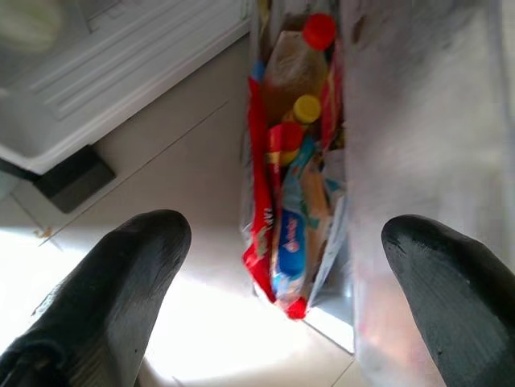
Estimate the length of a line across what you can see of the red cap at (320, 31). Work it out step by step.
Physical size ≈ 3.5 cm
Opposite edges: (308, 19), (331, 42)
Apparent size = √((331 − 308)² + (42 − 19)²) = 33 px
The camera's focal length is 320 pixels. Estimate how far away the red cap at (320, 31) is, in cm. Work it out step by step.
Depth = focal length × physical size / apparent size = 320 × 3.5 / 33 = 33.9 cm
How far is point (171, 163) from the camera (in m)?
0.614
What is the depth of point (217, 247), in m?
0.613
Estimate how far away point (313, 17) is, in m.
0.348
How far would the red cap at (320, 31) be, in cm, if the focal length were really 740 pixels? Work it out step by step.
Depth = focal length × physical size / apparent size = 740 × 3.5 / 33 = 78.5 cm
